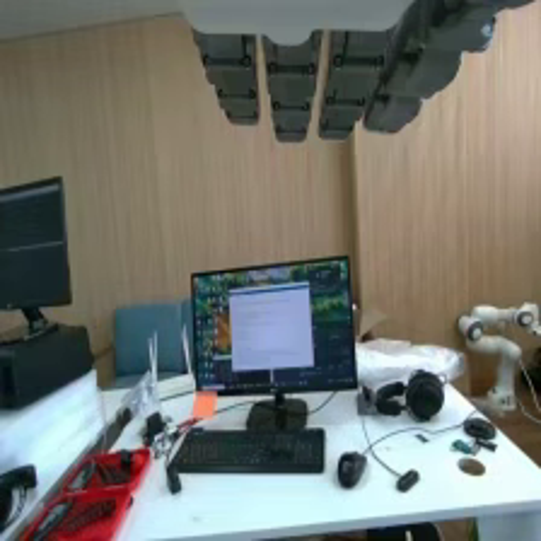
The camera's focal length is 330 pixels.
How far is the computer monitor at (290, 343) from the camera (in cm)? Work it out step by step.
Real size ≈ 53.2 cm
Edge pixels: (194, 351), (353, 339)
Apparent size = √((353 − 194)² + (351 − 339)²) = 159 px
Distance from the camera = focal length × real size ÷ apparent size = 330 × 53.2 ÷ 159 = 110.4 cm
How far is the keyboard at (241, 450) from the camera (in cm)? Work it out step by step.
Real size ≈ 42.4 cm
Edge pixels: (179, 450), (322, 450)
Apparent size = 322 − 179 = 143 px
Distance from the camera = focal length × real size ÷ apparent size = 330 × 42.4 ÷ 143 = 97.8 cm
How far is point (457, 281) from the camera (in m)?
2.592
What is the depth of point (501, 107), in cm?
256.9
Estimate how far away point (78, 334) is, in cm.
121.9
